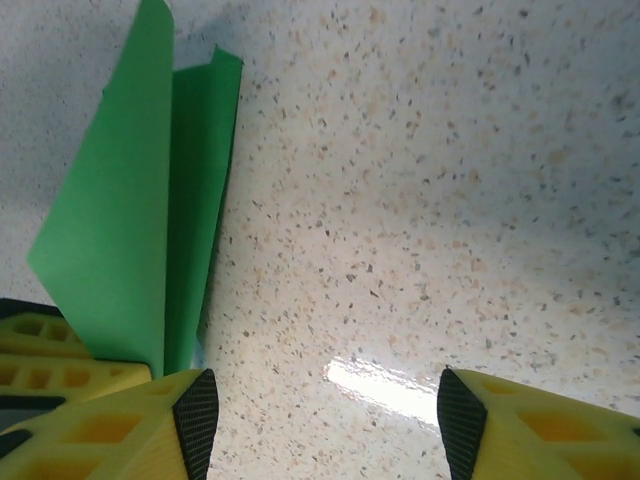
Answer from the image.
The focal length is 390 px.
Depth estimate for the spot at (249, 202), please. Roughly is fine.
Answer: 19 centimetres
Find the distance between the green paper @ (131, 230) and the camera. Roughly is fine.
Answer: 14 centimetres
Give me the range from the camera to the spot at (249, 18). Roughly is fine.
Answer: 18 centimetres
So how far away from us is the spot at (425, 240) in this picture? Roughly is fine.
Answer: 14 centimetres
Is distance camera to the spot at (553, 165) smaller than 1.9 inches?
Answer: no
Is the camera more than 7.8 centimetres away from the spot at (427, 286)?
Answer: yes
